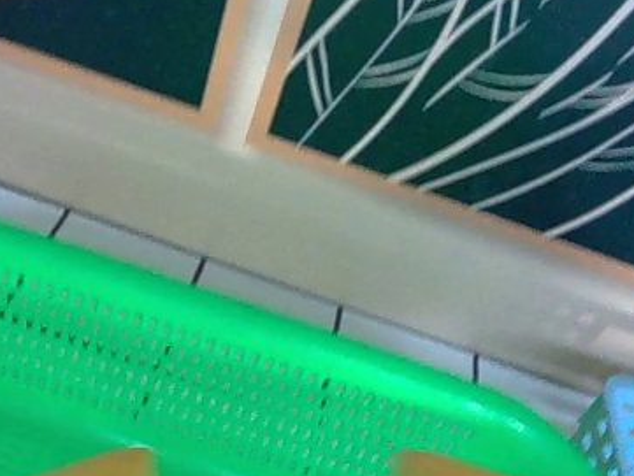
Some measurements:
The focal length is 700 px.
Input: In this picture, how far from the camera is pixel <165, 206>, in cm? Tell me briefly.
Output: 45.2 cm.
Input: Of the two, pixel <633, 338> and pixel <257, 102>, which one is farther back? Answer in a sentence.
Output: The farther one is pixel <633, 338>.
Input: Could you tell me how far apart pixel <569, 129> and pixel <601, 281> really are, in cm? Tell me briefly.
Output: Just about 11.1 cm.
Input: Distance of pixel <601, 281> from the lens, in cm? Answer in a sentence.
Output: That's 43.6 cm.
